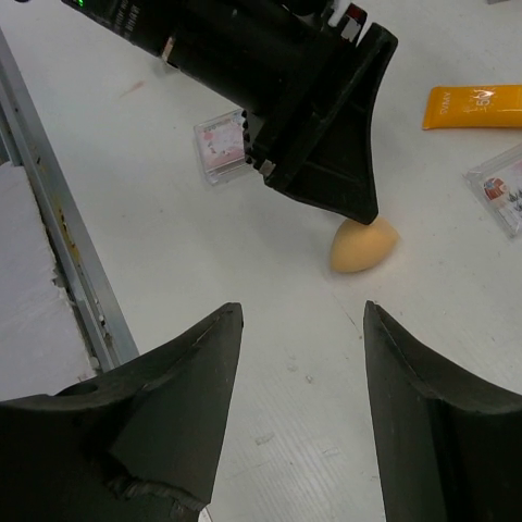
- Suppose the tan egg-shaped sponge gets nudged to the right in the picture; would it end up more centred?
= no
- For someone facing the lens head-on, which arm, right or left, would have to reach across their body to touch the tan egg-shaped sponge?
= right
